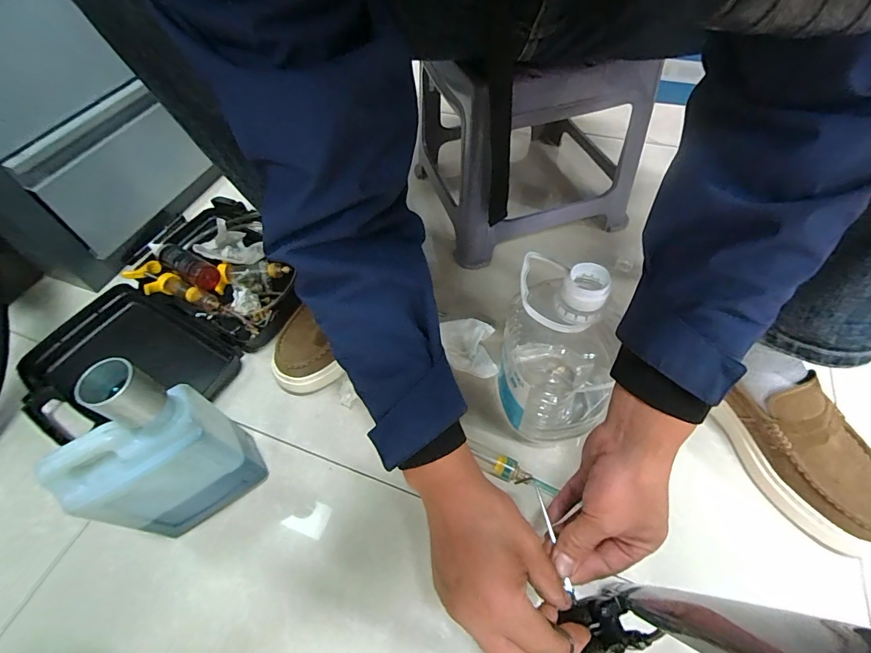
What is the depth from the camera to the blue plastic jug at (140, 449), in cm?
38.8
